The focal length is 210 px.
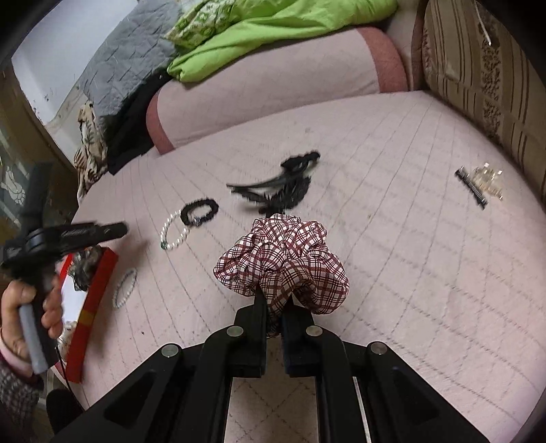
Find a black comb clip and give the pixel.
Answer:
(472, 187)

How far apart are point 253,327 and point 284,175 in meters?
0.203

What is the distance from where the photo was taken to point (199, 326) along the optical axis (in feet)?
0.628

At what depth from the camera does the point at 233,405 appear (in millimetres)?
133

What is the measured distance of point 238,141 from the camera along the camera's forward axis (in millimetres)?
406

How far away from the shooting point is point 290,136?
1.139 ft

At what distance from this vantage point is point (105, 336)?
0.215 meters

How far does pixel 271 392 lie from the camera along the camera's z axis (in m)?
0.134

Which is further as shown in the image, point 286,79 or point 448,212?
point 286,79

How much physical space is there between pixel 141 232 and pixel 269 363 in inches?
12.38

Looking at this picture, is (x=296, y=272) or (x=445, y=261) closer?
(x=296, y=272)

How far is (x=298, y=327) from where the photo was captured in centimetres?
8.2

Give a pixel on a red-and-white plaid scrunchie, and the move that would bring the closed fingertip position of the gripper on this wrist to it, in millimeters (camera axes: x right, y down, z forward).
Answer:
(283,258), offset (6, -24, -18)

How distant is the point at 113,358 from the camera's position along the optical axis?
18.8 centimetres

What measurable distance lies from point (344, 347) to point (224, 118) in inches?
23.13

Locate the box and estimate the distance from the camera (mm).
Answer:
[95, 296], 255 mm

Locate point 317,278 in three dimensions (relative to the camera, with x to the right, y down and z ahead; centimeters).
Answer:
(2.4, 2.2, 10.4)

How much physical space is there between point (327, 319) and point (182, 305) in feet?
0.516

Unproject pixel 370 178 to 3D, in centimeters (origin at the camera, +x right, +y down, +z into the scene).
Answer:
(12.2, -7.0, 22.9)

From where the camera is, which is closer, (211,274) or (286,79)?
(211,274)
